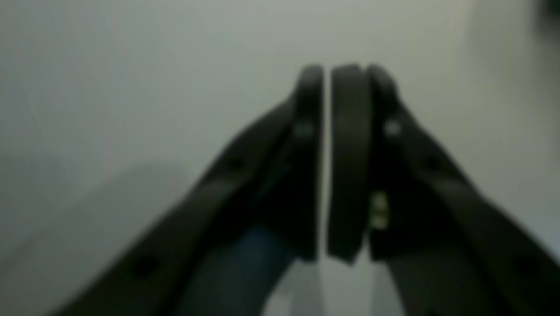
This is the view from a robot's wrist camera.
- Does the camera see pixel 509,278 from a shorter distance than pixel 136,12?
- Yes
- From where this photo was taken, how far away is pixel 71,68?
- 18.6cm
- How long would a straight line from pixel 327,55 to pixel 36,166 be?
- 12.1cm
